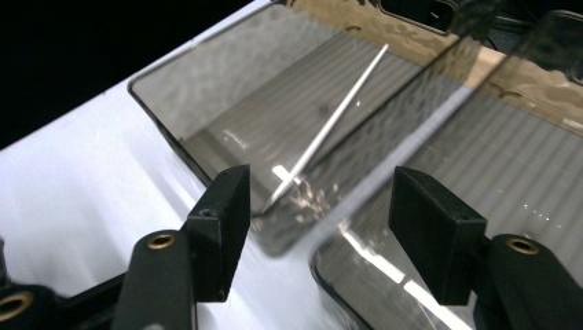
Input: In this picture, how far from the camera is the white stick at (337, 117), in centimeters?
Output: 27.9 centimeters or so.
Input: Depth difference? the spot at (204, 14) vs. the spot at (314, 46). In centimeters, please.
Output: Roughly 9.8 centimeters.
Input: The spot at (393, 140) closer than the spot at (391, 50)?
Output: Yes
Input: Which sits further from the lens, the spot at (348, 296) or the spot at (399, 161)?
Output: The spot at (399, 161) is further.
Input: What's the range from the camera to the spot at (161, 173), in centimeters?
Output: Looks like 26.7 centimeters.
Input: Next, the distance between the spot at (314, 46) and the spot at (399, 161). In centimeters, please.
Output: I get 17.1 centimeters.
